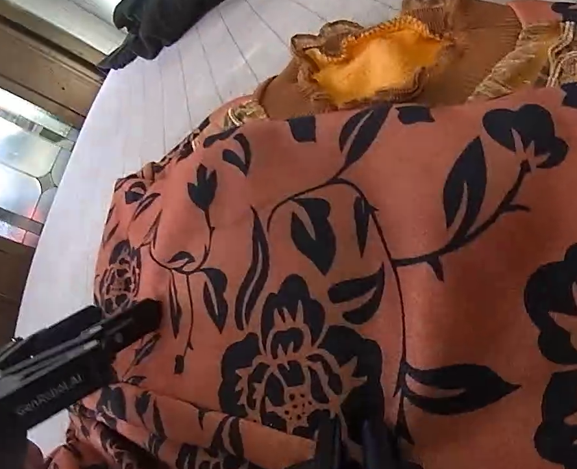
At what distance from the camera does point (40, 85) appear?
82.5cm.
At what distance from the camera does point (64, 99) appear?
87.9cm.
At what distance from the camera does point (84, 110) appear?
92.4cm.
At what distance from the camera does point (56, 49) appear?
82.7cm.
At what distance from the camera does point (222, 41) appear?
40.5cm.
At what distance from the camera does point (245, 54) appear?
35.2cm.
